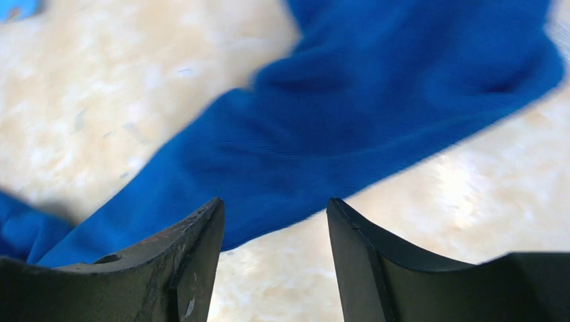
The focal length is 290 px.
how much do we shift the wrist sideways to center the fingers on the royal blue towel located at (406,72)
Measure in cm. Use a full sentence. The arm's lateral step to align the jaws with the royal blue towel located at (406,72) is 7.5 cm right.
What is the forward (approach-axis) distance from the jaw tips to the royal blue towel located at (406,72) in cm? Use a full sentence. Depth-wise, along the approach, the royal blue towel located at (406,72) lies in front of the fingers by 6.7 cm.
